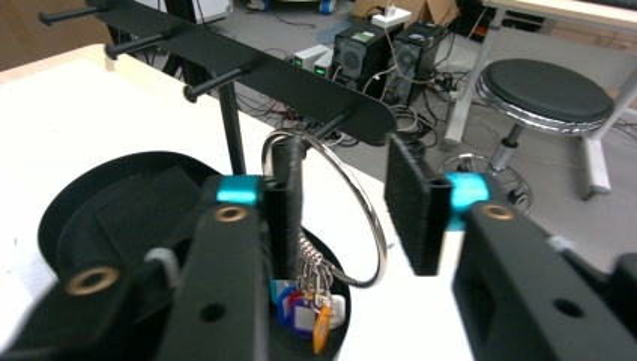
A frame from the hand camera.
**Of the spot at (376, 32) and the black rack near (248, 71), which sits deeper in the scene? Reply in plain English.**
Ranking the spot at (376, 32) and the black rack near (248, 71) by depth, the farther comes out as the spot at (376, 32).

**From where this photo was taken, how far away is the spot at (415, 80)? A rough figure will do. Reply in plain English.**
The distance from the camera to the spot at (415, 80) is 156 cm.

**Find the distance between the spot at (113, 214) and the camera. A rough figure will do. Reply in plain English.**
The camera's distance to the spot at (113, 214) comes out to 30 cm.

